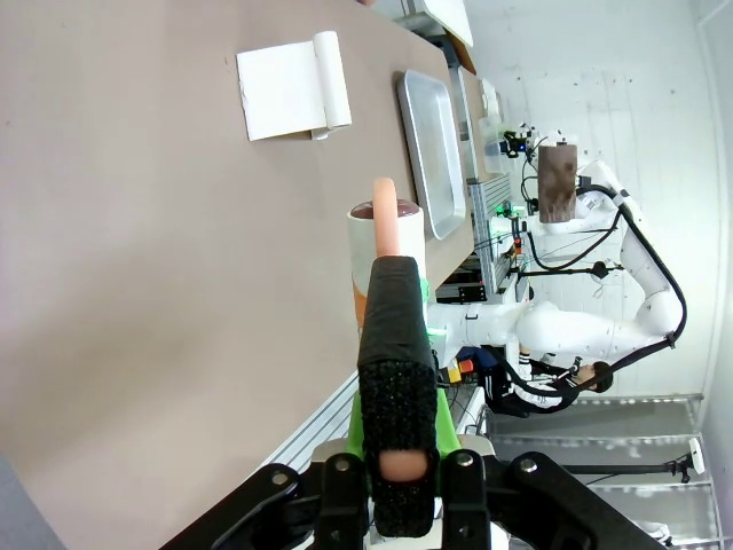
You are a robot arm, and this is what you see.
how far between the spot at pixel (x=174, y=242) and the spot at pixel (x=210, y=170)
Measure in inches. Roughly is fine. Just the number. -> 3
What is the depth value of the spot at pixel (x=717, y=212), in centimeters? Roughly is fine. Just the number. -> 265
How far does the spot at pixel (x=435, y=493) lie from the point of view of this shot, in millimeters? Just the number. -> 104
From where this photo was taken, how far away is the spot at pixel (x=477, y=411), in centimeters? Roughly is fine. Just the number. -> 134
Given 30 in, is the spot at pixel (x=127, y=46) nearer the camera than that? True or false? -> true
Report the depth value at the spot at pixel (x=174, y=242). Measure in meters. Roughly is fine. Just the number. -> 0.34
